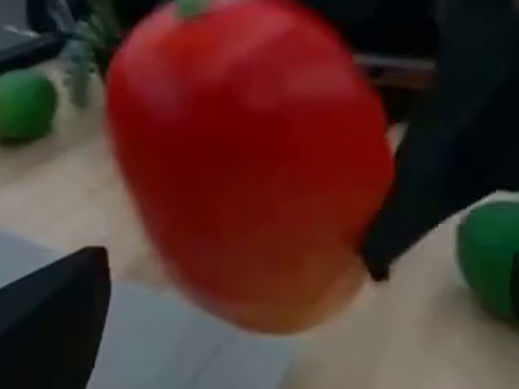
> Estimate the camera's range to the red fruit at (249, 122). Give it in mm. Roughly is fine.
106
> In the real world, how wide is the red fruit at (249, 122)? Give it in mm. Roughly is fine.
56
